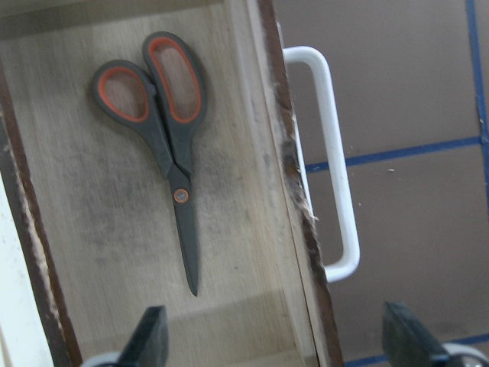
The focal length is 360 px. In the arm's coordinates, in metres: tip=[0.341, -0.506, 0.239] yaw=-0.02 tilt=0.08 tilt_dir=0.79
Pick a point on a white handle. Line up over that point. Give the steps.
White handle: pixel (341, 269)
Going straight down, the gripper lands at: (254, 252)
Error right in the image ≈ 0.060 m
Error up in the image ≈ -0.008 m
Image right, in the arm's axes = (cos(yaw), sin(yaw)) = (cos(-0.02), sin(-0.02)) = (1.000, -0.020)
Image up, in the arm's axes = (-sin(yaw), cos(yaw)) = (0.020, 1.000)
Move = error right × image right + error up × image up = 0.060 × (1.000, -0.020) + (-0.008) × (0.020, 1.000) = (0.060, -0.009) m
New position = tip + move = (0.341, -0.506) + (0.060, -0.009) = (0.401, -0.515) m
Length of the move = √(0.060² + (-0.009)²) = 0.061 m
Lined up before moving (within 0.02 m)? 0.061 ≥ 0.02, so no
